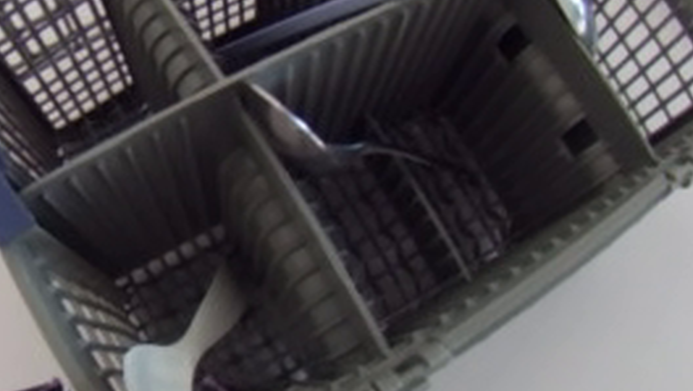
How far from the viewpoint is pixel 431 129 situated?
0.238 metres

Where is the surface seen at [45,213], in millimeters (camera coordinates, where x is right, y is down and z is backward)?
(-70, 4, -127)

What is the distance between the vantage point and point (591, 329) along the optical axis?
0.257 m

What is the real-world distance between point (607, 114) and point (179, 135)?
126mm

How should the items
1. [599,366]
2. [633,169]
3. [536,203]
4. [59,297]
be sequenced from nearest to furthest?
1. [59,297]
2. [633,169]
3. [536,203]
4. [599,366]

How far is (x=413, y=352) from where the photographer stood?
12.3 cm

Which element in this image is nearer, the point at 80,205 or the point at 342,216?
the point at 80,205

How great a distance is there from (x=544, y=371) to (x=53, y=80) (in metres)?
0.233

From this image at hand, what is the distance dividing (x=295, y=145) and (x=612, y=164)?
0.337 feet

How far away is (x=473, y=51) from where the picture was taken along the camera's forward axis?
0.674ft

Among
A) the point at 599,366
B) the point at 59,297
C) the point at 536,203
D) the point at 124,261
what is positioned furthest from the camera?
the point at 599,366

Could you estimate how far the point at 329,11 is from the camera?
0.161 metres

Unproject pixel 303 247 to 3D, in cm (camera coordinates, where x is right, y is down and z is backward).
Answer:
(-1.0, 1.3, -14.4)

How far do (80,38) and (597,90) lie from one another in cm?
16.6

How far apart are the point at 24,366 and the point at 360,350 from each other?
153mm

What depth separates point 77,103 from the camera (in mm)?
209

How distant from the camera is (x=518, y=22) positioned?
0.184 meters

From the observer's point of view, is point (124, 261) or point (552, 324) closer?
point (124, 261)

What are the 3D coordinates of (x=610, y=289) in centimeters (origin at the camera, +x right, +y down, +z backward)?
(13.0, 3.9, -26.5)

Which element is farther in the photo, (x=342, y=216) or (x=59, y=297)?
(x=342, y=216)

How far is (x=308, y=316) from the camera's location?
144 mm

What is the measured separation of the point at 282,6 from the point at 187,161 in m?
0.086

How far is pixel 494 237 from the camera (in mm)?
234
